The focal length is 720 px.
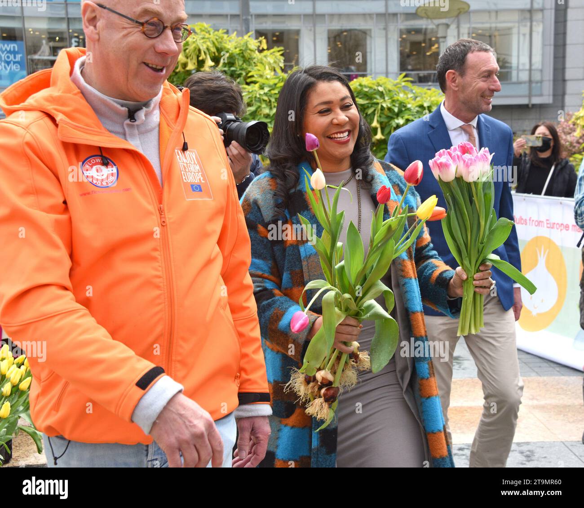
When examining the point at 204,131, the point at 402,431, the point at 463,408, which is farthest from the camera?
the point at 463,408

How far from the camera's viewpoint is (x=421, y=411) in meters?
2.77

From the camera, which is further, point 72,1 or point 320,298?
point 72,1

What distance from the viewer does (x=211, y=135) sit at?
2.28m

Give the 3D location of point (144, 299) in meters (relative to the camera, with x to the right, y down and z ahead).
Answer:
(-0.38, 0.12, 1.86)

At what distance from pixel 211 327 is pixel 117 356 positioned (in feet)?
1.35

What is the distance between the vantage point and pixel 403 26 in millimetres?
26453

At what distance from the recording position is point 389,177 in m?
3.10

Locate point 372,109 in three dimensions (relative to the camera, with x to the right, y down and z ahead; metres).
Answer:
(0.79, -1.43, 7.10)

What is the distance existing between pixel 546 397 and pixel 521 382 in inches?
78.8

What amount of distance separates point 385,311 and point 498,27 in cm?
2692

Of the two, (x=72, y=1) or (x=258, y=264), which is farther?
(x=72, y=1)

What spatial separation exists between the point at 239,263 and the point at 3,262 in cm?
82

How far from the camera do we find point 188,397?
1.92 metres

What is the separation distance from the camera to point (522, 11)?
27.0 meters

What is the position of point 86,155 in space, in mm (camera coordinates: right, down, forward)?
(-526, -252, 1847)

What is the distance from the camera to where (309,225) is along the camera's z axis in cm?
250

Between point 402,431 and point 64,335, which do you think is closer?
point 64,335

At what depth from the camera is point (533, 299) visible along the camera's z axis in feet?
24.4

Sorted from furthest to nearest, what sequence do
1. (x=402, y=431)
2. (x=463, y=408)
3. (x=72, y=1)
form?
(x=72, y=1) → (x=463, y=408) → (x=402, y=431)

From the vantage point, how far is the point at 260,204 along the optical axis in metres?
2.89

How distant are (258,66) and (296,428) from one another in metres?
5.38

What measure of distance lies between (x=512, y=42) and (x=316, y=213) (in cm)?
2709
